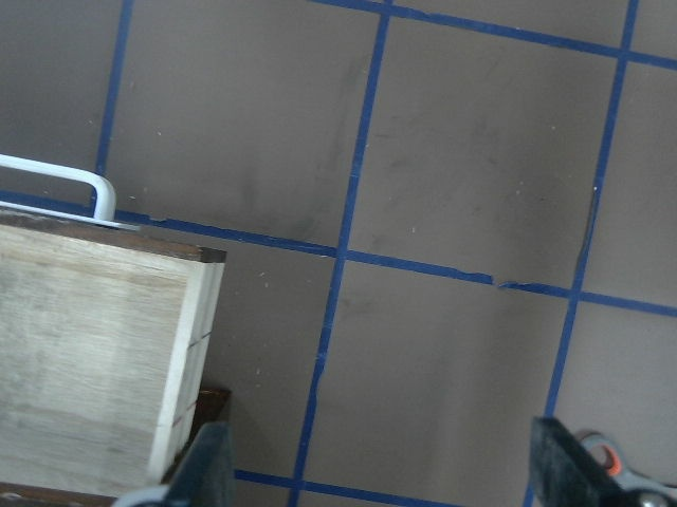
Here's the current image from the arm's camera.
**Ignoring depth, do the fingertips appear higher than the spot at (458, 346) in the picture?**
No

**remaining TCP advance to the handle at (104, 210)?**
0.173 meters

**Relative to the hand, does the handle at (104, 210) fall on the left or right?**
Left

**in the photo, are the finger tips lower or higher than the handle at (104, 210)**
Lower

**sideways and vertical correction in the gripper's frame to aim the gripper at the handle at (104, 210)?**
0.171 meters to the left / 0.070 meters up

